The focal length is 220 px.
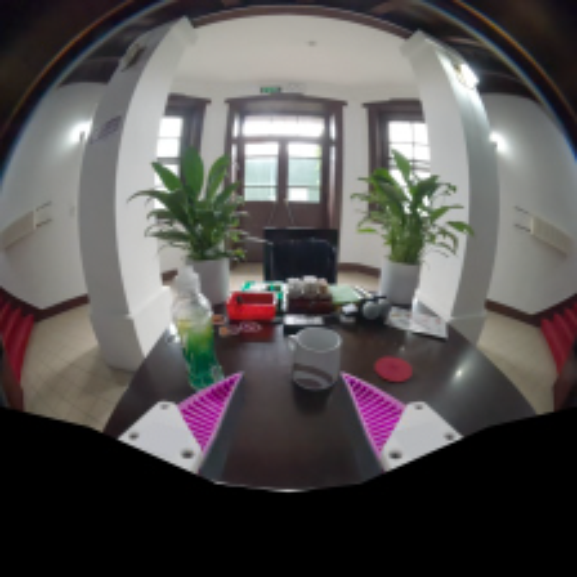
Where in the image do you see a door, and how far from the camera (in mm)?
(284, 160), 3324 mm

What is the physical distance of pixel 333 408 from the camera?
0.347m

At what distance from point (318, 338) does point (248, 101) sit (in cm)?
383.0

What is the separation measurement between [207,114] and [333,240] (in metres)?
3.335

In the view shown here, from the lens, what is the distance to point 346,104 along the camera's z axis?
8.714 feet

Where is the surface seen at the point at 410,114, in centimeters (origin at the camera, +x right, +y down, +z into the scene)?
(193.9, -276.9, 233.5)

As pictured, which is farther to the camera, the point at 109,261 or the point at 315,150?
the point at 315,150

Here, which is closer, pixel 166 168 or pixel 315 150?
pixel 166 168

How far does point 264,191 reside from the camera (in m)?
3.555

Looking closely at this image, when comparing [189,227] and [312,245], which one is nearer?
[189,227]

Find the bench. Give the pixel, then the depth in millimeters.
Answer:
(284,426), 309 millimeters

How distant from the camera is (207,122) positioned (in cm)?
274.4

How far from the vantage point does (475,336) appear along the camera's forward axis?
1228 mm

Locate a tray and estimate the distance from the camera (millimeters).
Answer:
(251, 310), 624 millimeters

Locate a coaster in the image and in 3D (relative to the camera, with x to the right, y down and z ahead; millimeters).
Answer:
(395, 372), at (227, 183, 422)

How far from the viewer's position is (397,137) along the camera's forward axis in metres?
2.802

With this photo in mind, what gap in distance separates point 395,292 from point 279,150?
341.9 centimetres

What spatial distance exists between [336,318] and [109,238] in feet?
4.202

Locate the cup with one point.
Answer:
[315, 356]

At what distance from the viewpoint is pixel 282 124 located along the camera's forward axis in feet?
10.009

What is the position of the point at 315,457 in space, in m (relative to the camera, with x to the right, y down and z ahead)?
(0.037, 0.243, 0.251)

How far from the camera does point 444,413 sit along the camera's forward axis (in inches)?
11.35

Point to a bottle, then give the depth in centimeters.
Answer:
(197, 338), 32.3 centimeters
